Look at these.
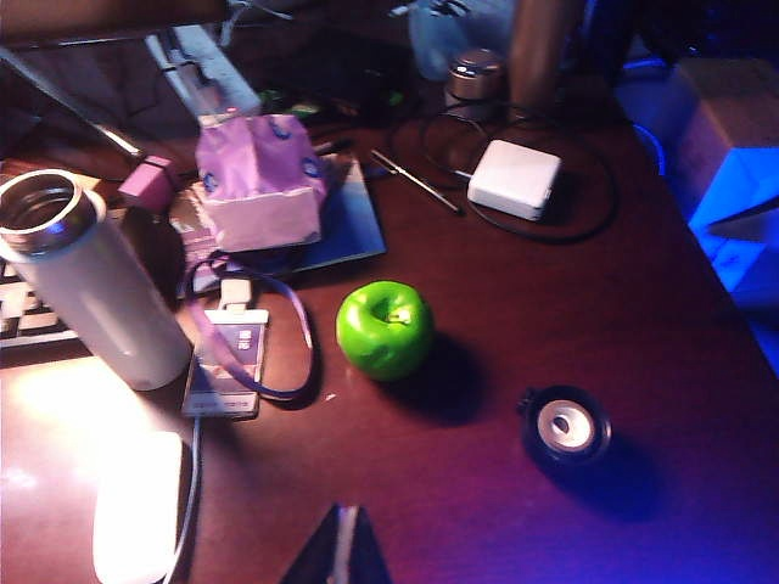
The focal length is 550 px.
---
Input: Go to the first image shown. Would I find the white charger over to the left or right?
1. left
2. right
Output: 2. right
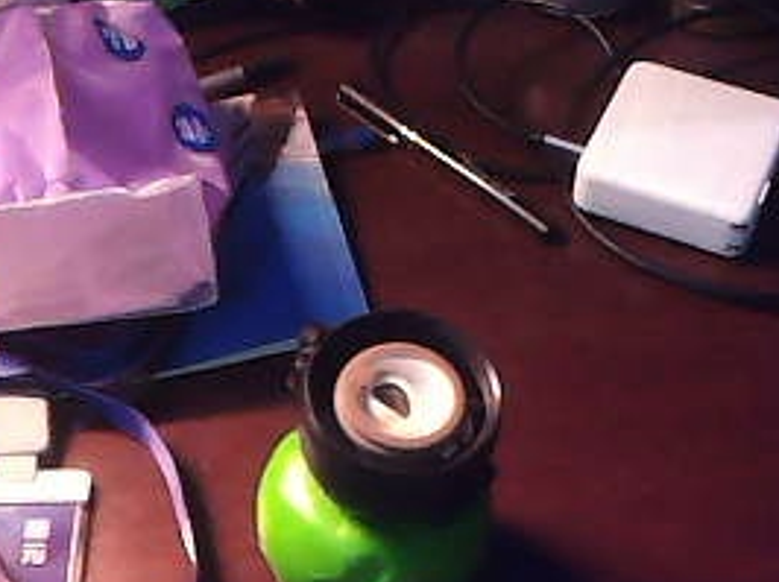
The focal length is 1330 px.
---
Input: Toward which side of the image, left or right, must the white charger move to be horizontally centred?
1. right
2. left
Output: 2. left
